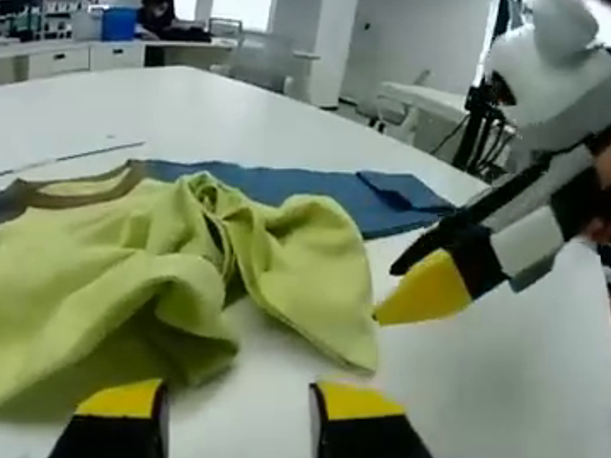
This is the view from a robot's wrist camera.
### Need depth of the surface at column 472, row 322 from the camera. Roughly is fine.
24 cm or so.

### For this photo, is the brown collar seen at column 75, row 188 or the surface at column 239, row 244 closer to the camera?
Closer: the surface at column 239, row 244

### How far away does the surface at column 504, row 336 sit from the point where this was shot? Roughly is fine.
About 24 cm.

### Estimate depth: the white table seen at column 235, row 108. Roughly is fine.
Roughly 62 cm from the viewpoint.

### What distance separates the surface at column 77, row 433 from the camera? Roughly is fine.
7 cm.

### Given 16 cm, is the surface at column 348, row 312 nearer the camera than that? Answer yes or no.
No

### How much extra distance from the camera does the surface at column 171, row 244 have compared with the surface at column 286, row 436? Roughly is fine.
The surface at column 171, row 244 is farther by 5 cm.

